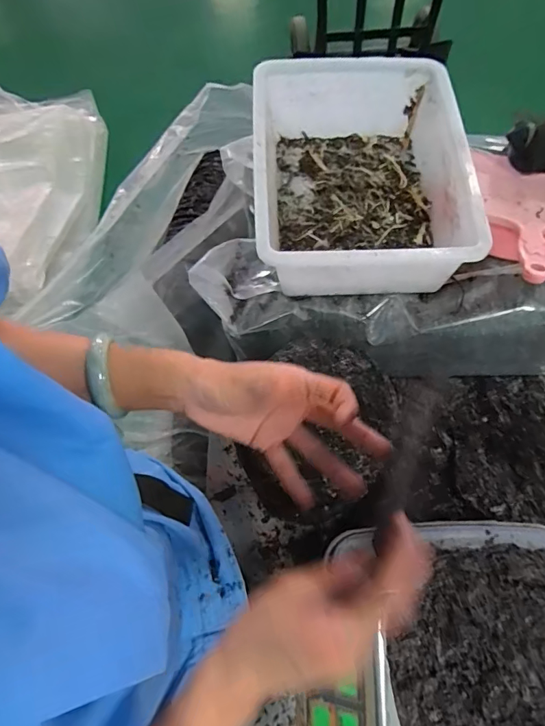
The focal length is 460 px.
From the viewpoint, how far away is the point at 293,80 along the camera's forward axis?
2.272ft

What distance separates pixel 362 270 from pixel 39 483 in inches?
16.89

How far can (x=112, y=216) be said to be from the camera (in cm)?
86.1

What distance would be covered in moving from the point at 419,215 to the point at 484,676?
22.87 inches

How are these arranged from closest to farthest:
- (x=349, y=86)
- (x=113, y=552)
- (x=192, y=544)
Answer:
(x=113, y=552) < (x=192, y=544) < (x=349, y=86)

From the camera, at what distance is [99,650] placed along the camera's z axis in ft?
0.673

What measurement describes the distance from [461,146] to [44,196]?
1.424 meters

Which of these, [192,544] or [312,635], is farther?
[192,544]

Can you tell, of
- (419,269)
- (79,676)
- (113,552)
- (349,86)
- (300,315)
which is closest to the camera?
(79,676)

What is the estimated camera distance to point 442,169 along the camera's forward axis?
0.656 meters

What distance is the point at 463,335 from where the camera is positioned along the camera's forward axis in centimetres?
65.1

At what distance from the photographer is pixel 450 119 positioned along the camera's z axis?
2.065ft

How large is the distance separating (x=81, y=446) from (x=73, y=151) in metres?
1.694

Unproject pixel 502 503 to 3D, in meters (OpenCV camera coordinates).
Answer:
(0.330, 0.202, 0.627)

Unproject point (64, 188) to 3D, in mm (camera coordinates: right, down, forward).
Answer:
(-698, -587, 1648)

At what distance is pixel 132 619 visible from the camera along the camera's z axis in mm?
244

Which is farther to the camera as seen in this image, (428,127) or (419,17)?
(419,17)

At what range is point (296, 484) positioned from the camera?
0.371 m

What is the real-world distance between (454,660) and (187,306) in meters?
0.744

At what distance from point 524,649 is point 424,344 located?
401 millimetres

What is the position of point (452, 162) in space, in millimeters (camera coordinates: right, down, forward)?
(248, -274, 635)

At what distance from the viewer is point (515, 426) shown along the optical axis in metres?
0.672

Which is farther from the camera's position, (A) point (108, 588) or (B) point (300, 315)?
(B) point (300, 315)
